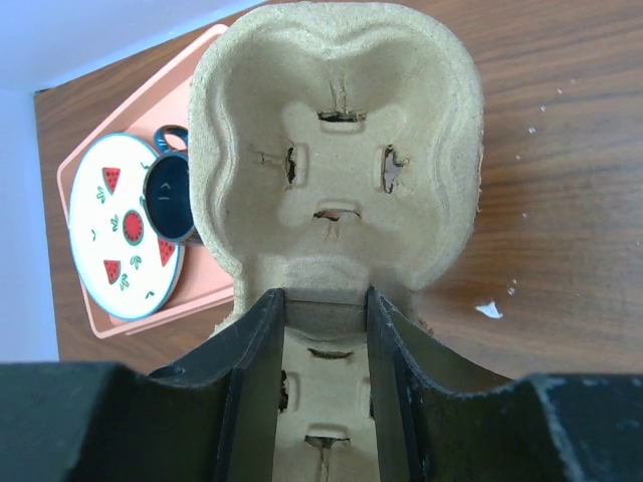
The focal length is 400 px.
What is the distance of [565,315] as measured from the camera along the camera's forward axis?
0.255 meters

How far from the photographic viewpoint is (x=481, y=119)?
13.2 centimetres

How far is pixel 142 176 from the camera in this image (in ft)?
1.396

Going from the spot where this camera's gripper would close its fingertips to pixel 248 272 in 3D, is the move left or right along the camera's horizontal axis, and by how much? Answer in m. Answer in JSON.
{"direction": "left", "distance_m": 0.029}

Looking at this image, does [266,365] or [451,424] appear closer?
[451,424]

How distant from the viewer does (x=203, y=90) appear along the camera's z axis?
134 millimetres

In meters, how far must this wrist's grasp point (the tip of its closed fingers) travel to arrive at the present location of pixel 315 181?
0.049

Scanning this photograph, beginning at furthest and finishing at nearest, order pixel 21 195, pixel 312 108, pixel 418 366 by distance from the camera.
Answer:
pixel 21 195
pixel 312 108
pixel 418 366

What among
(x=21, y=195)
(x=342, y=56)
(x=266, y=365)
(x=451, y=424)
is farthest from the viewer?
(x=21, y=195)

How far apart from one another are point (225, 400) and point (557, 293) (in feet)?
0.834

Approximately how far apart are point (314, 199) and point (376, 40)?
65 millimetres

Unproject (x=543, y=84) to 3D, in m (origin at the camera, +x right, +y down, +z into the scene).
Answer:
(0.136, -0.103, 0.248)

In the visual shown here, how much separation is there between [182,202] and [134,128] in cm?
14.5

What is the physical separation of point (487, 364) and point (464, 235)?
183 mm

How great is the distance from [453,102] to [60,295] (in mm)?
668

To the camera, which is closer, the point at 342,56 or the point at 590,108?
the point at 342,56

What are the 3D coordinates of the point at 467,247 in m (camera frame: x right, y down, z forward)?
(0.099, 0.000, 0.282)

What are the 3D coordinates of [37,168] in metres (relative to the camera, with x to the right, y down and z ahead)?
(-0.455, -0.123, 0.609)

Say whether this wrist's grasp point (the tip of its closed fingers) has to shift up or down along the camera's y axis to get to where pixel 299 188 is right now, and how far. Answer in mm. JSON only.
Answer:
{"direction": "up", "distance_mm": 43}

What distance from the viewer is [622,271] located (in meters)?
0.237

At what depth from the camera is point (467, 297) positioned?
286 mm

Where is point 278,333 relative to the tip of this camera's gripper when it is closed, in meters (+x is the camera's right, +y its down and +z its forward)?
(-0.014, 0.009, -0.028)

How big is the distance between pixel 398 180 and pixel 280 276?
0.210 feet

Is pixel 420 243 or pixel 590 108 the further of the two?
pixel 590 108

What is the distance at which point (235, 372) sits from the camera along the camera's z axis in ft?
0.236

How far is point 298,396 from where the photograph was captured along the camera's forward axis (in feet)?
0.590

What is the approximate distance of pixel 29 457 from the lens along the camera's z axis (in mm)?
29
